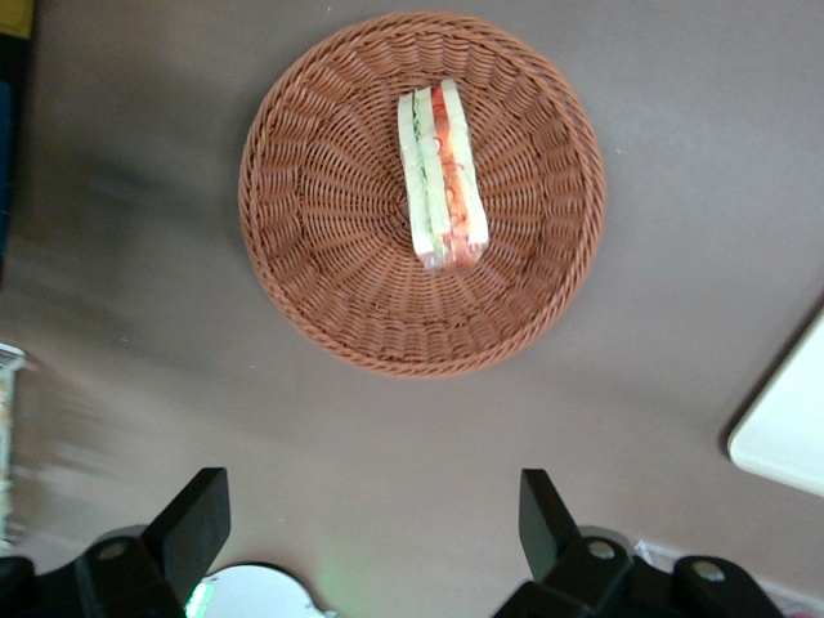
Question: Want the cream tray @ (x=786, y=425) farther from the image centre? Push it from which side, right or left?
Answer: left

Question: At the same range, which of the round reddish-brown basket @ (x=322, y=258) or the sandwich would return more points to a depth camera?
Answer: the round reddish-brown basket

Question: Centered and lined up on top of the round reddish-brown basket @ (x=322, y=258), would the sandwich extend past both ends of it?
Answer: no

